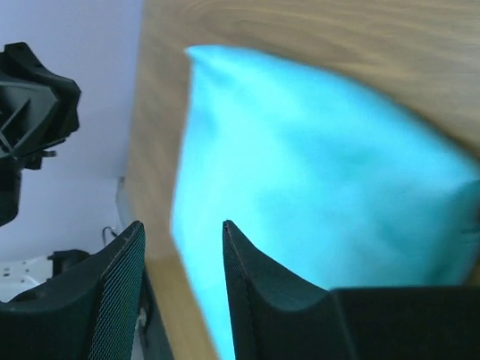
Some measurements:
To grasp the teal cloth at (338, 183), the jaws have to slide right.
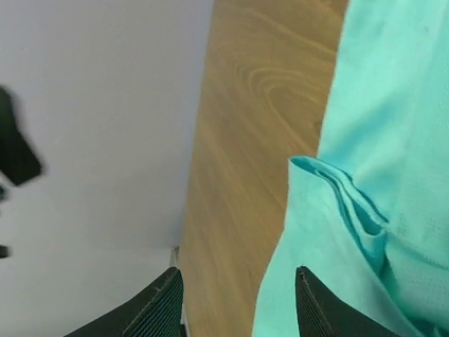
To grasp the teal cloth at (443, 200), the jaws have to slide right.
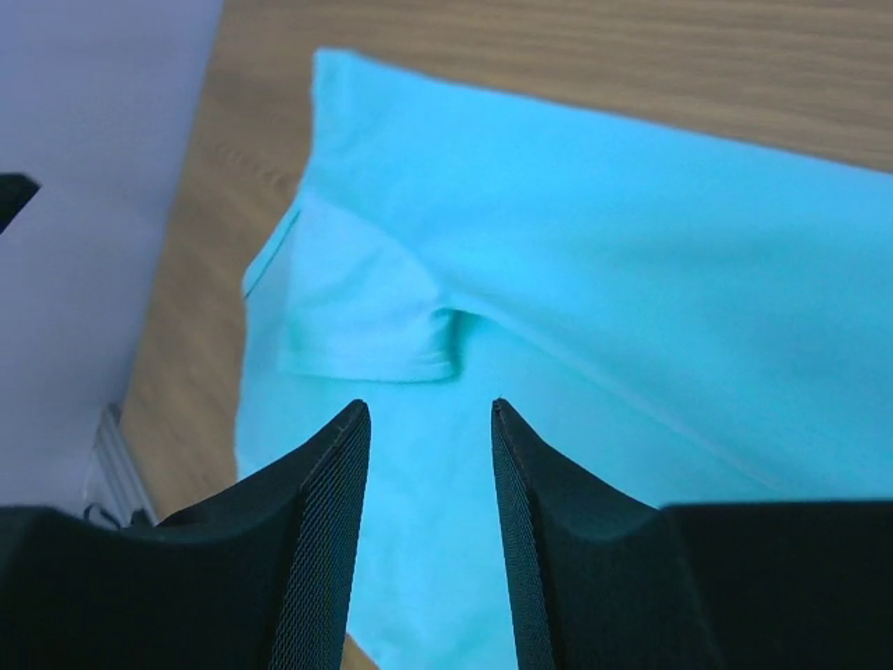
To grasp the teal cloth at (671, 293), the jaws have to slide right.
